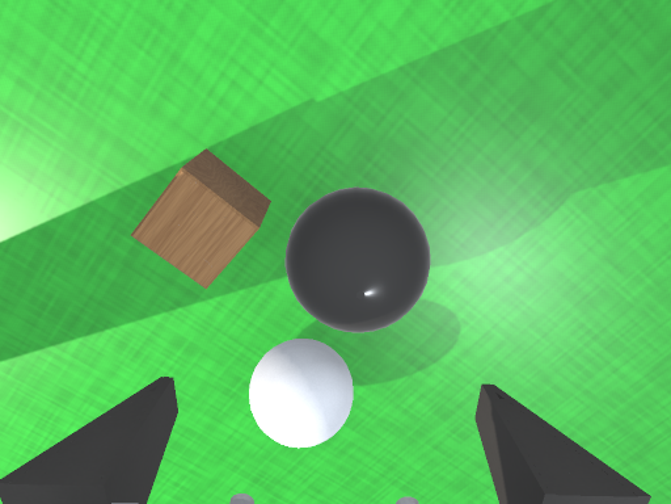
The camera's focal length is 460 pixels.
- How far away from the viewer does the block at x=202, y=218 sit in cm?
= 19.8
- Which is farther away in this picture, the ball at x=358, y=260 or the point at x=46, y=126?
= point at x=46, y=126
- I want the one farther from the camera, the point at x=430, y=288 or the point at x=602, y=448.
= point at x=602, y=448
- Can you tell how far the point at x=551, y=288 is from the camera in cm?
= 25.7
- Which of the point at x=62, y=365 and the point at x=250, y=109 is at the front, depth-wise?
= point at x=250, y=109
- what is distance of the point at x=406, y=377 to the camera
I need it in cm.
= 28.3
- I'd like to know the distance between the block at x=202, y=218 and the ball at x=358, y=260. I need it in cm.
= 7.1
